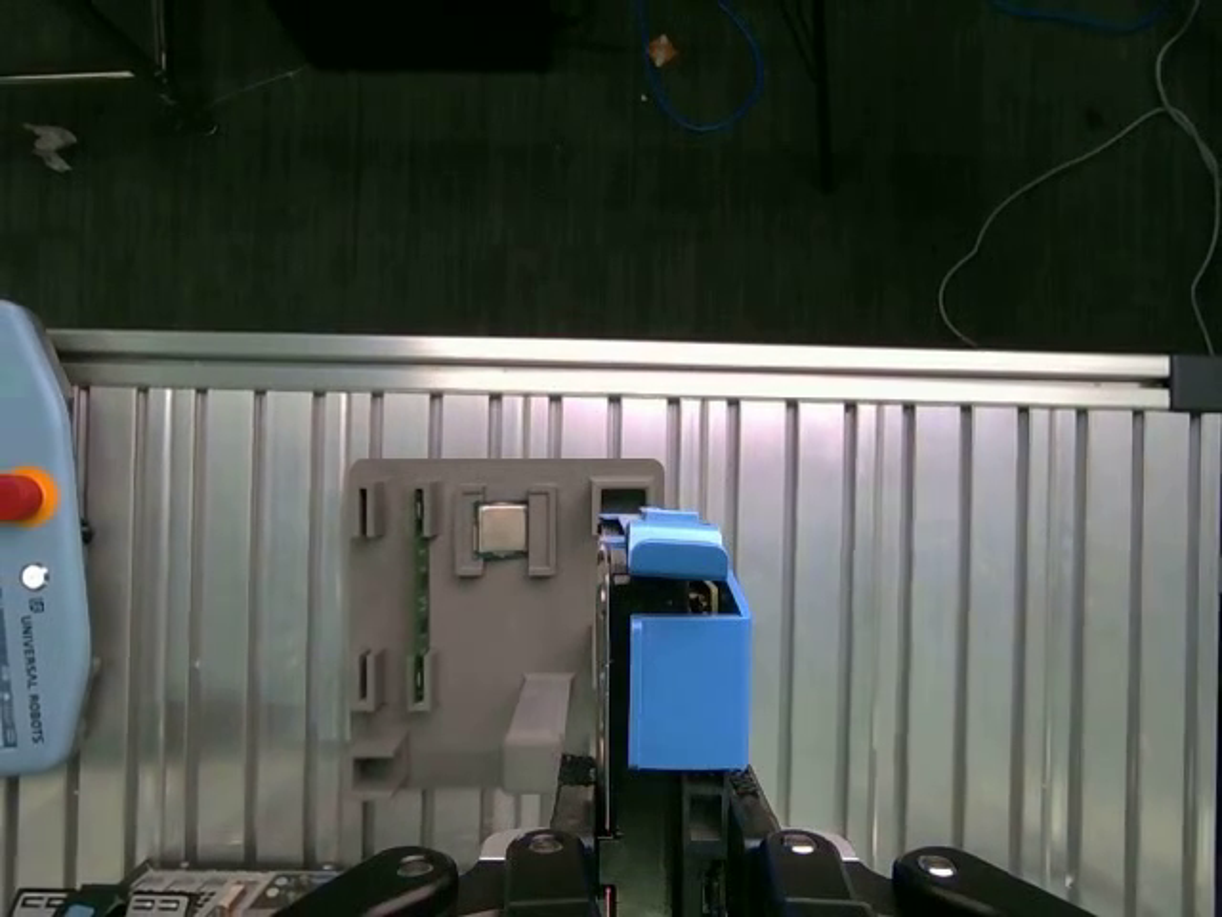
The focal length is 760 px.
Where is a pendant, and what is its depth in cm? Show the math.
Location: (29, 595)
Endpoints: (45, 339), (45, 770)
Apparent size = 770 − 339 = 431 px
Real size ≈ 26.9 cm
Depth = focal length × real size / apparent size = 760 × 26.9 / 431 = 47.4 cm
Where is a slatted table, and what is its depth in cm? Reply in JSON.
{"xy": [991, 631], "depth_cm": 50.8}
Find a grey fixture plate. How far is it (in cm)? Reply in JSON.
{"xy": [468, 639], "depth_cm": 49.4}
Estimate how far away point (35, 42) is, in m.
1.310
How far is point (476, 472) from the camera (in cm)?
49.4
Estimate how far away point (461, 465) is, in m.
0.495
